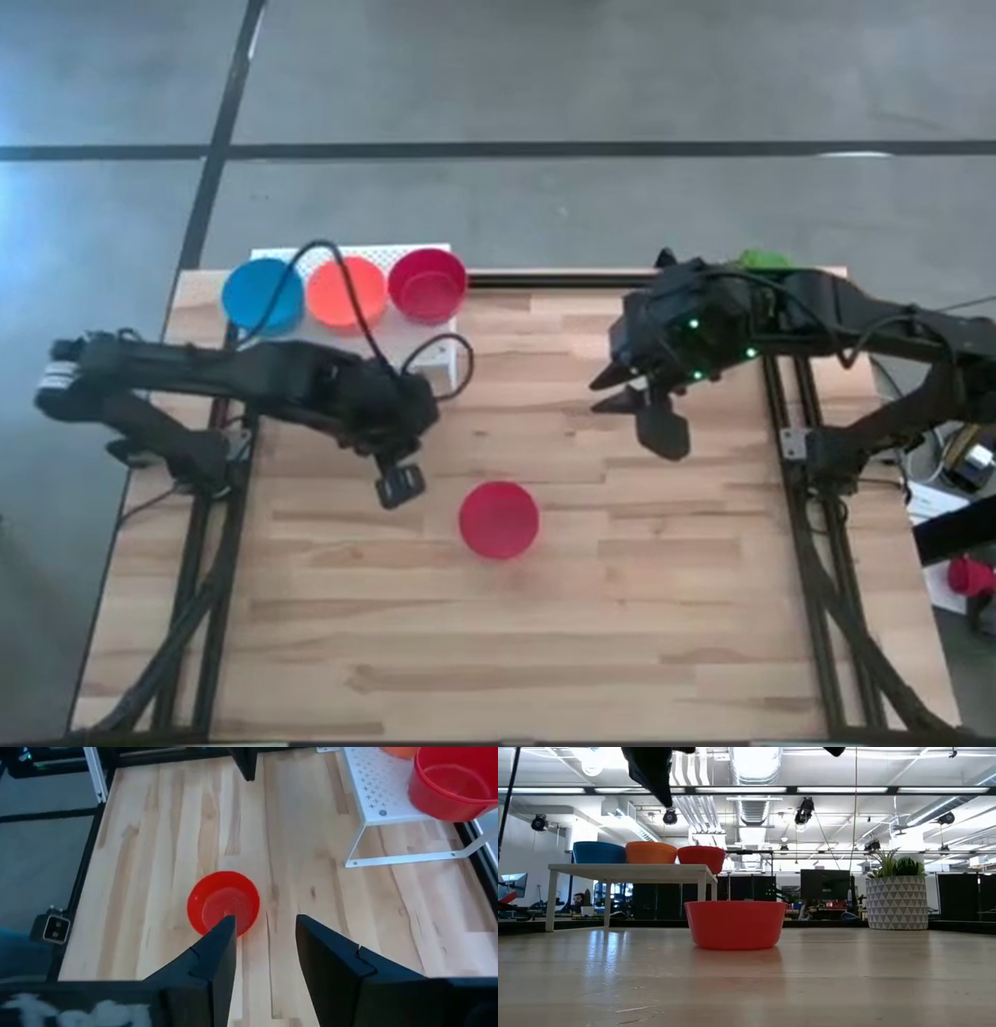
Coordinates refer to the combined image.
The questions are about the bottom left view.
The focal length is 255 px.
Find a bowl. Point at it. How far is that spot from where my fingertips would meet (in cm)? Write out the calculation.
Where the fingertips would meet: pixel (271, 928), depth ~ 10.9 cm
Bowl: pixel (223, 905), depth ~ 45.0 cm
Forward = object depth - fingertip depth = 45.0 - 10.9 = 34.1 cm
Right of the fingertips ~ -5.2 cm
Down from the fingertips ~ 1.7 cm
Total distance = sqrt(forward**2 + right**2 + down**2) = sqrt(34.1**2 + (-5.2)**2 + 1.7**2) = 34.5 cm
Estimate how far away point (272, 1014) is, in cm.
37.5
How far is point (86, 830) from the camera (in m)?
0.600
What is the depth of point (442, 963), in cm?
37.9
